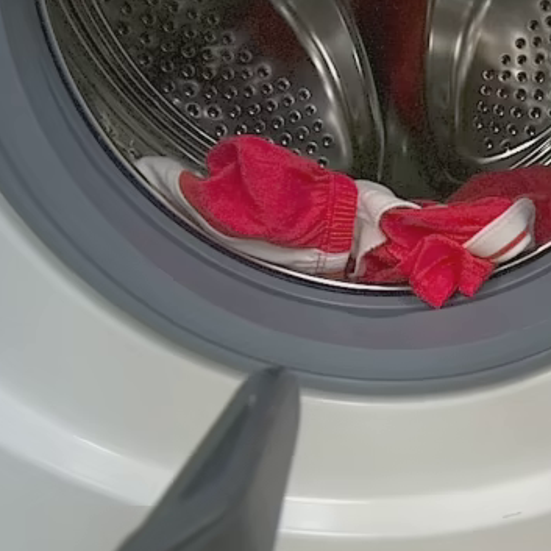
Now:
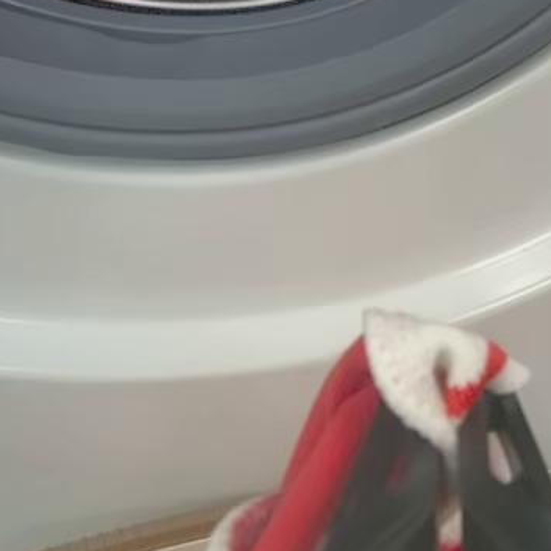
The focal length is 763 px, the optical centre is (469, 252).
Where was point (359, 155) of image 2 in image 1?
[507, 389]
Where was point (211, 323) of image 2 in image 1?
[399, 501]
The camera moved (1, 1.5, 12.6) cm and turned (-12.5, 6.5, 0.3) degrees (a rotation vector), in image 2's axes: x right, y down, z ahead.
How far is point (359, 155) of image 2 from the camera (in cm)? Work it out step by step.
Same point in image 1: (507, 389)
Lens distortion: small
Corrected for the turn = (507, 389) rotated by (12.5, -6.5, -0.3) degrees = (420, 221)
Shift in y = 221 - 155 = 66 px
Pixels from centre = 221 - 252 = -31 px
Depth = (focal length · move down - pixels from centre · move ahead) / shift = (763 · 1.5 - (-31) · 12.6) / 66 = (1144.5 - (-390.6)) / 66 = 1535.1 / 66 = 23.3 cm
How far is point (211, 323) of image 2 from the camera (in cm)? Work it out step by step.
Same point in image 1: (399, 501)
Lens distortion: small
Corrected for the turn = (399, 501) rotated by (12.5, -6.5, -0.3) degrees = (316, 329)
Shift in x = 316 - 211 = 105 px
Pixels from centre = 316 - 469 = -153 px
Depth = (focal length · move right - pixels from centre · move ahead) / shift = (763 · 1 - (-153) · 12.6) / 105 = (763 - (-1927.8)) / 105 = 2690.8 / 105 = 25.6 cm
